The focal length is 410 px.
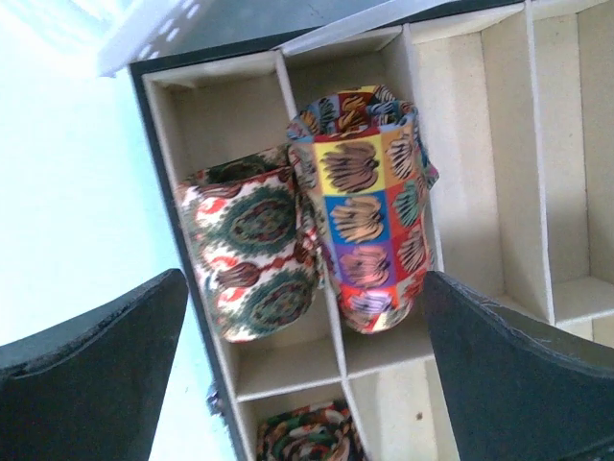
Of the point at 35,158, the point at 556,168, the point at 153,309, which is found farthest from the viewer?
the point at 556,168

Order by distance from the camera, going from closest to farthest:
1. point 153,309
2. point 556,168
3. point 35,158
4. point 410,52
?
1. point 153,309
2. point 410,52
3. point 35,158
4. point 556,168

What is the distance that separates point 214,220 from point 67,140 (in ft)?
0.39

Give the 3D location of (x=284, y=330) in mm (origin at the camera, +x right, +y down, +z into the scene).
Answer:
(-14, 61, 252)

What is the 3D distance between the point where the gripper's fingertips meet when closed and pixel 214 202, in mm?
47

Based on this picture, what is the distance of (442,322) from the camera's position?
12.7 cm

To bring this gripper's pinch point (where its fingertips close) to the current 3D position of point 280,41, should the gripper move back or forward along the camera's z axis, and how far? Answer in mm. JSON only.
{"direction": "forward", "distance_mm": 27}

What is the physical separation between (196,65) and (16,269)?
0.16m

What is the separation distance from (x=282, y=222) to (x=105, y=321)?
0.313 feet

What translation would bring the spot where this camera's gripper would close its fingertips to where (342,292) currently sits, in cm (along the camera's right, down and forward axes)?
(1.7, 0.7, 1.7)

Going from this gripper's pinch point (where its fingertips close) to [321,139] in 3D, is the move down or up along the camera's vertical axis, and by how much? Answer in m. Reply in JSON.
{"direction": "up", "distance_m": 0.049}

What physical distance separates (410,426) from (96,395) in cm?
24.2

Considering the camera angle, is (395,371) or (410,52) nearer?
(410,52)

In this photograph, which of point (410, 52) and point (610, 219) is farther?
point (610, 219)

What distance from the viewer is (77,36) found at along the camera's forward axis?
21.1cm

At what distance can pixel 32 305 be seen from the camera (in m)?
0.24

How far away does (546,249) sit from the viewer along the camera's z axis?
212 mm

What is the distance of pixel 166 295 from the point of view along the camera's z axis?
13.0 cm

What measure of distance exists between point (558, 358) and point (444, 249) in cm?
18.4

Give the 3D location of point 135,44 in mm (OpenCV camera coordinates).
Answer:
(-73, -79, 174)

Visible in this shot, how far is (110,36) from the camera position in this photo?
15.7cm

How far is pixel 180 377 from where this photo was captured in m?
0.26

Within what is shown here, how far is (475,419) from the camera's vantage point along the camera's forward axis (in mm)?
103

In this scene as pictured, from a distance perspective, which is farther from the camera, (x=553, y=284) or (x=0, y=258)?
(x=553, y=284)

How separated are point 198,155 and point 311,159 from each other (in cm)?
10.1

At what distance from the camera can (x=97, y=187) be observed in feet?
0.75

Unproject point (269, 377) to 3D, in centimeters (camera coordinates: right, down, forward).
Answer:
(-2.1, 8.0, 22.4)
